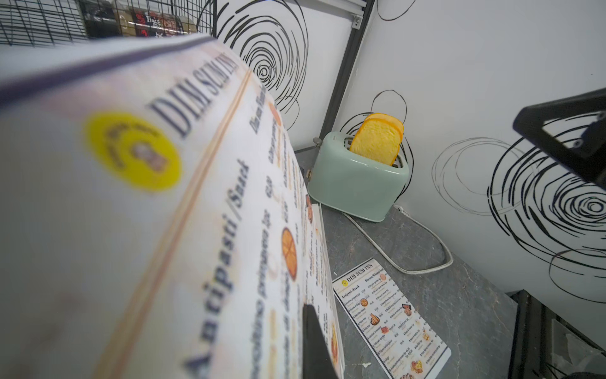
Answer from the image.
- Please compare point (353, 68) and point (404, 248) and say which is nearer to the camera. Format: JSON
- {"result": "point (404, 248)"}
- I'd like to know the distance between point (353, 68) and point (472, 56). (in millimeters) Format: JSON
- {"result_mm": 331}
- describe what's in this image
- A wrist-camera view of a gray counter with a pale green toaster holding bread, a menu lying flat, another menu filling the left foreground, and white walls with black line art.
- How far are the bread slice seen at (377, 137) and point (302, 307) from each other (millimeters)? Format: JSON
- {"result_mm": 472}
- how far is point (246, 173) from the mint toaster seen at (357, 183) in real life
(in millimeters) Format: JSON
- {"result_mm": 476}
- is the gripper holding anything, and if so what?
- can't tell for sure; a printed menu is right up close
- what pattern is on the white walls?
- black scribbled concentric circles
